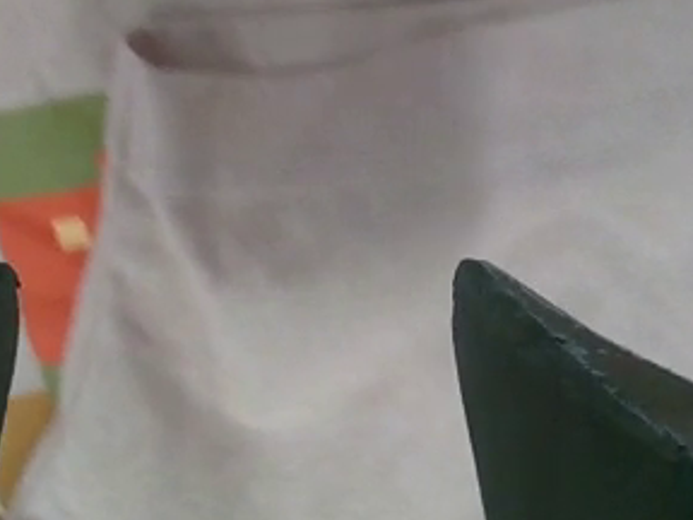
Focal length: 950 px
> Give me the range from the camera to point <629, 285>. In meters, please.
0.201 meters
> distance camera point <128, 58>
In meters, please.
0.189 meters
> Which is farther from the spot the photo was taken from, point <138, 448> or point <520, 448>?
point <138, 448>
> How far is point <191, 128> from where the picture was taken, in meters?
0.195 meters
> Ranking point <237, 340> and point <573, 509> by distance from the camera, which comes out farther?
point <237, 340>
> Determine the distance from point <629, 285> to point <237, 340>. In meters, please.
0.085 meters
